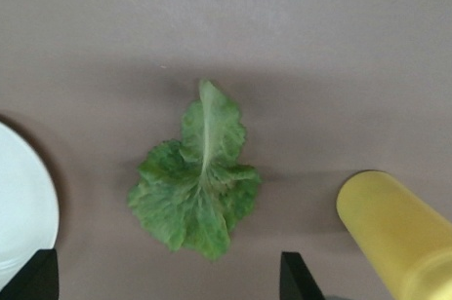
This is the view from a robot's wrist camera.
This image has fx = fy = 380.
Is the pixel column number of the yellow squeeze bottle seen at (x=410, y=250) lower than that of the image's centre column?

No

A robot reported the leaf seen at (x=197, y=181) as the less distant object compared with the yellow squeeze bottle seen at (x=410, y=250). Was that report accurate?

No

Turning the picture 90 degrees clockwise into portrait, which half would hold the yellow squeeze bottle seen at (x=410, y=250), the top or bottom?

Bottom

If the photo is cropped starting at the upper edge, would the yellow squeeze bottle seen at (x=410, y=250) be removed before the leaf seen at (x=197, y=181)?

No

